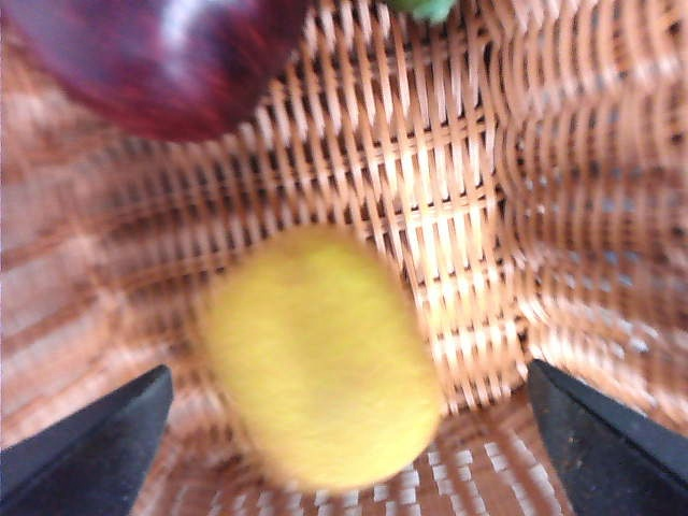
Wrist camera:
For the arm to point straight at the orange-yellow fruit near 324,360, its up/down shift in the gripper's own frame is 0.3 inches up.
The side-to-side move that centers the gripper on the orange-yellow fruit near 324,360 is 0.3 inches left.
